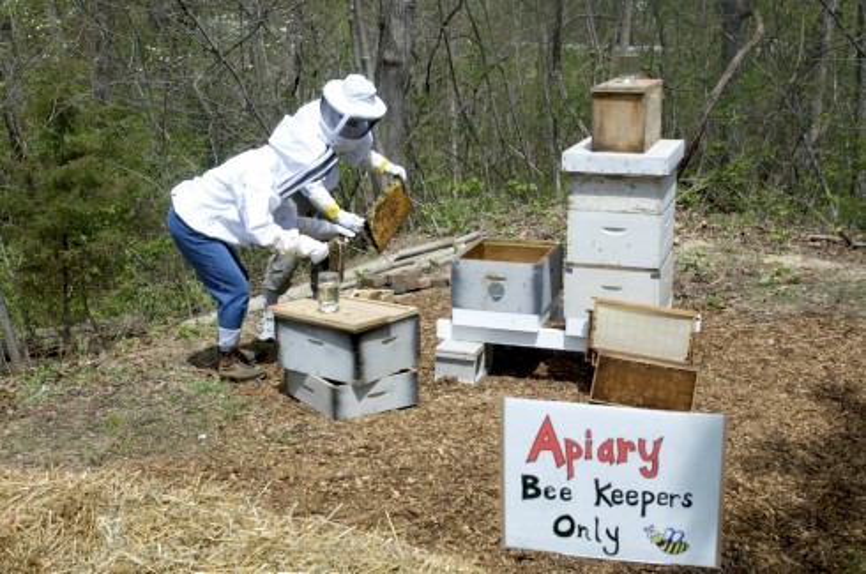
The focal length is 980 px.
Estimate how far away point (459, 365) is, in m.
5.34
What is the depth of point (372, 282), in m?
7.27
